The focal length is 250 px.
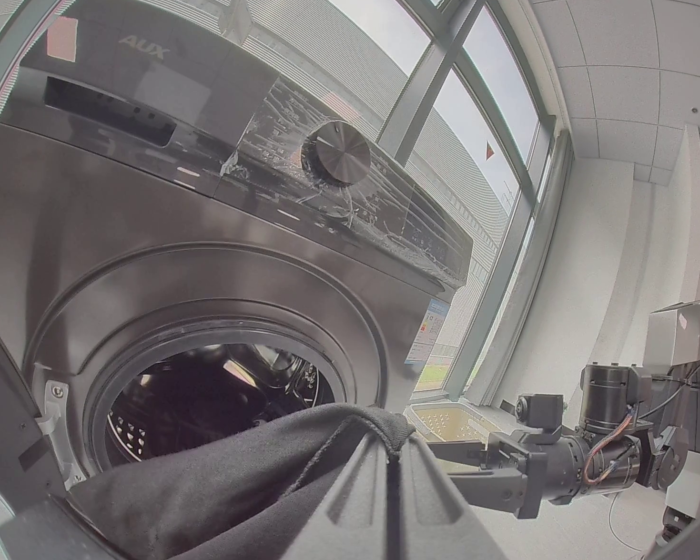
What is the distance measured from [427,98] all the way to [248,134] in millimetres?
1059

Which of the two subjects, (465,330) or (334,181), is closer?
(334,181)

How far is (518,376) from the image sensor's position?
1816 mm

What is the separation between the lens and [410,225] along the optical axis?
0.294 m

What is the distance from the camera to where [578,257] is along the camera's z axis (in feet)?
5.494

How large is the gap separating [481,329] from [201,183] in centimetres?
210.8

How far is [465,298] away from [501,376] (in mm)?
892

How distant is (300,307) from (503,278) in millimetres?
2039

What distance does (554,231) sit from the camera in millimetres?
1875

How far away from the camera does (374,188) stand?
0.831 ft

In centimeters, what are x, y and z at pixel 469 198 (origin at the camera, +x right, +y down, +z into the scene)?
(73.5, -52.4, 141.2)

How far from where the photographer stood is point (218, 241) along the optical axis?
0.190 meters

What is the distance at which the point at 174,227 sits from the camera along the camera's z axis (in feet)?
0.551

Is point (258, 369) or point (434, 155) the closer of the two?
point (258, 369)

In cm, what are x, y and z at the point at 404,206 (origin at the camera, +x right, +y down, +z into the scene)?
(6.3, -8.8, 28.4)

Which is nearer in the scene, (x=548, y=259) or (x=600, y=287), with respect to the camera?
(x=600, y=287)

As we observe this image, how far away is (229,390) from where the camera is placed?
0.507 meters
